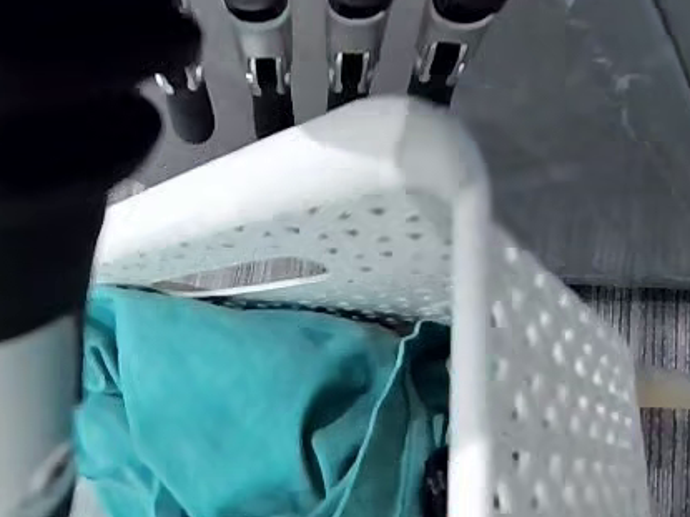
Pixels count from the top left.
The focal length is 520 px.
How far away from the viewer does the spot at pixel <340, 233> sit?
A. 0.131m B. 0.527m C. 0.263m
A. 0.131m
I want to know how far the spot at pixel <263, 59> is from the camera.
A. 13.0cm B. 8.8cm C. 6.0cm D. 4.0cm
A. 13.0cm
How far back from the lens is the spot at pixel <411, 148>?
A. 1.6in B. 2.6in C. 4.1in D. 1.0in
C. 4.1in
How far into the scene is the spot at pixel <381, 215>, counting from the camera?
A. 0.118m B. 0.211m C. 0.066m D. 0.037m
A. 0.118m
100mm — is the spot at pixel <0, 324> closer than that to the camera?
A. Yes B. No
A. Yes
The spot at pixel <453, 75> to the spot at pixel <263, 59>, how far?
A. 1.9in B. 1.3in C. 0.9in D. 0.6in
A. 1.9in
